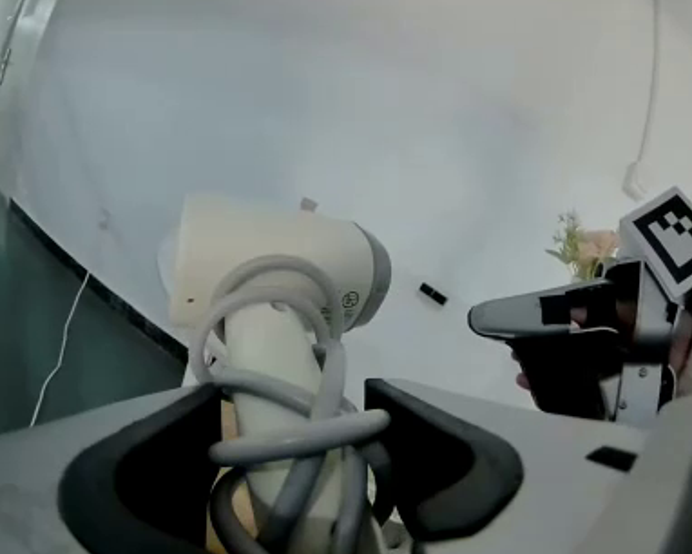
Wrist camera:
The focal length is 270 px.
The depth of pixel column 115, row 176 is 0.827 metres.
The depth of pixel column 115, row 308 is 0.979 metres.
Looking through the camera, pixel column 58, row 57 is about 0.692 metres away.
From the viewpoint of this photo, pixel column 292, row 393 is 0.099 metres away.
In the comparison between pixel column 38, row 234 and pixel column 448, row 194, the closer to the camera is pixel column 448, row 194.
